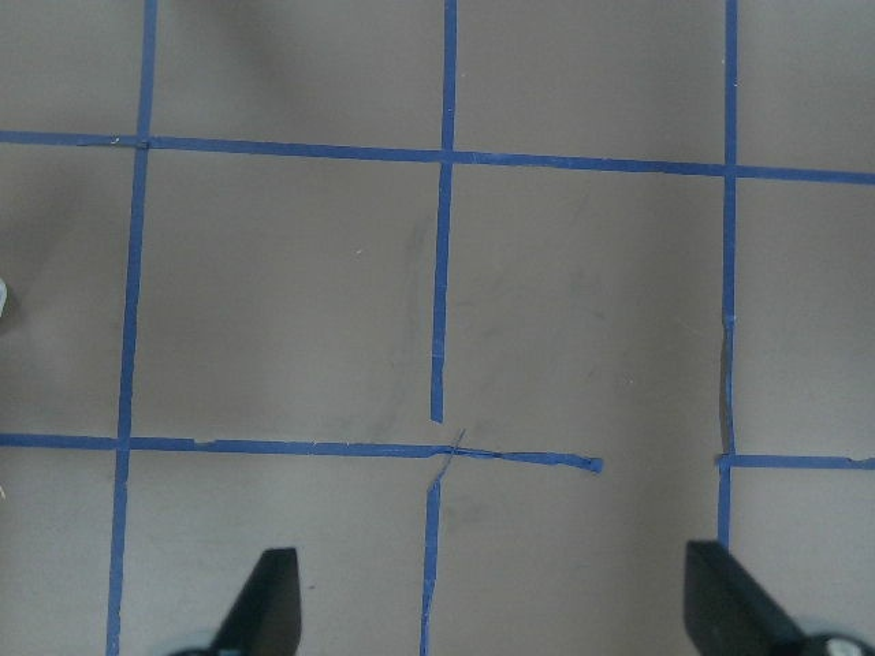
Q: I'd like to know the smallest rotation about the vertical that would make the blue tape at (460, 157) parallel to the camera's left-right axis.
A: roughly 2 deg
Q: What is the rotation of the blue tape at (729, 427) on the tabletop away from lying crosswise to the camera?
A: roughly 89 deg
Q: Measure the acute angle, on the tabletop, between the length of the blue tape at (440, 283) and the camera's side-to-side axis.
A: roughly 88 deg
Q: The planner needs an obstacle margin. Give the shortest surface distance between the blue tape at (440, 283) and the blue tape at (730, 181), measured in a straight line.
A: roughly 0.224m
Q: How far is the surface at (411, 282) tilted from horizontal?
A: roughly 0 deg
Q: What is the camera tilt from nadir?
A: roughly 3 deg
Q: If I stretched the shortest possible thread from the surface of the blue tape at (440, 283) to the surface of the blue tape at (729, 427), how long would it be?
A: roughly 0.227m
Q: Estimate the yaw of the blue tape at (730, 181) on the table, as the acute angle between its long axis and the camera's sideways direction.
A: roughly 89 deg
